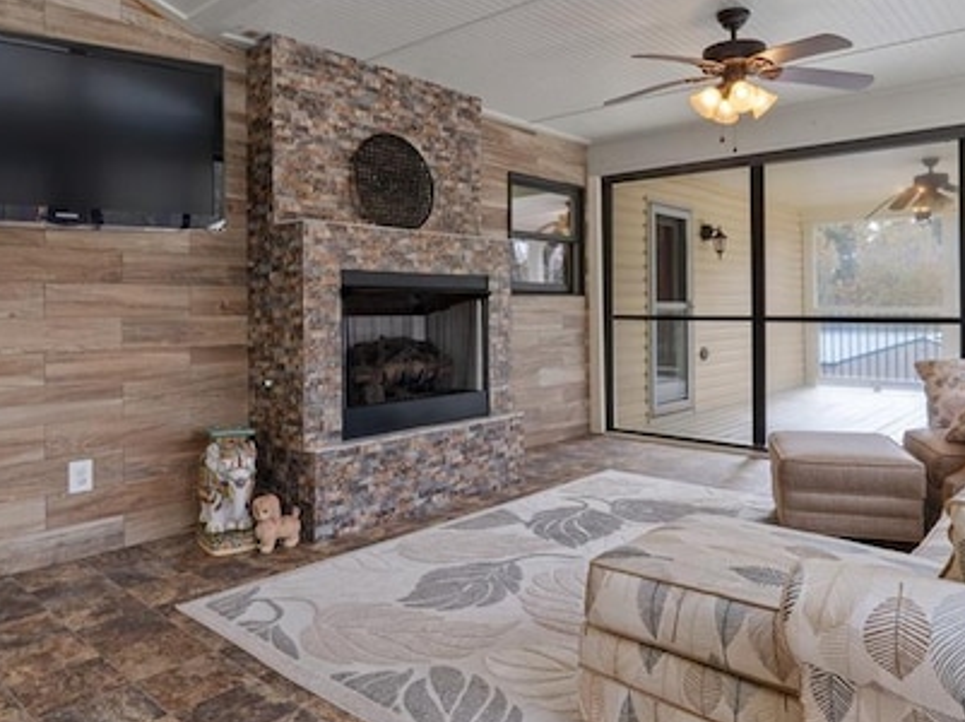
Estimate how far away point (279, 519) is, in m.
3.346
